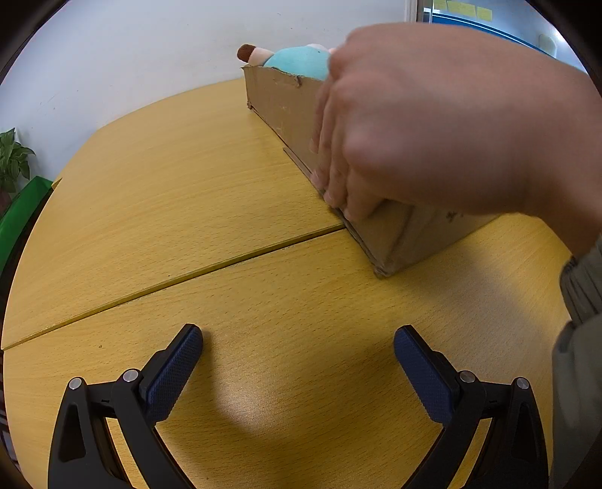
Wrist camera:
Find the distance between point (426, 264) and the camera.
13.1 cm from the camera.
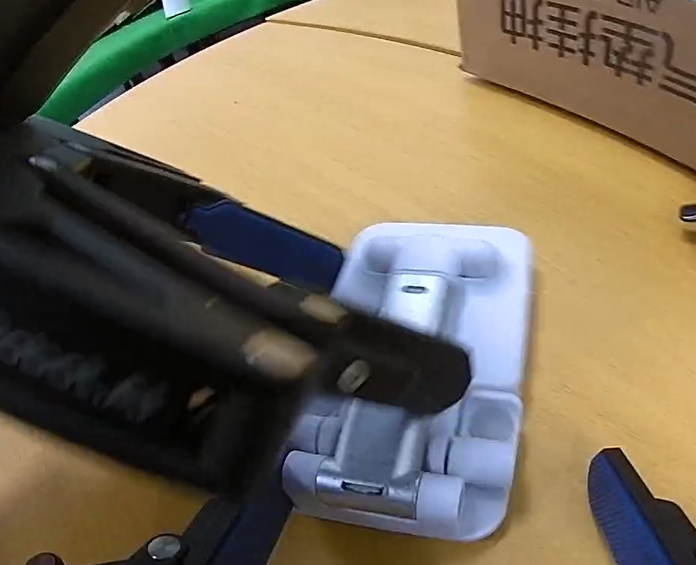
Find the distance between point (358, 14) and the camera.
45.7 cm from the camera.
